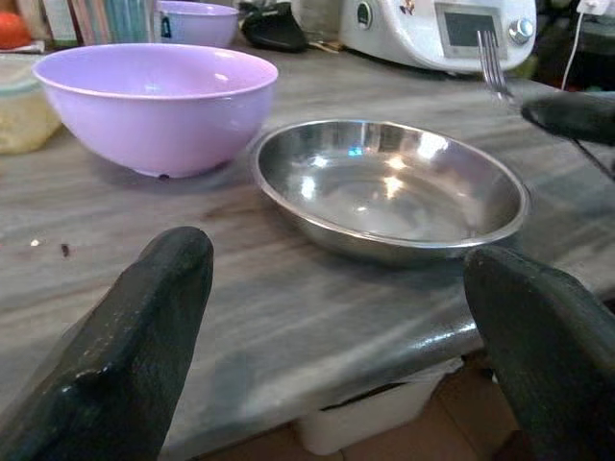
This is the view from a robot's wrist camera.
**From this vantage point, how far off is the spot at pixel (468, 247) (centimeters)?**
approx. 17.5 centimetres

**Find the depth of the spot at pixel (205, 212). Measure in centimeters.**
approx. 22.5 centimetres

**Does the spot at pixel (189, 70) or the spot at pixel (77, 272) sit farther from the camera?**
the spot at pixel (189, 70)

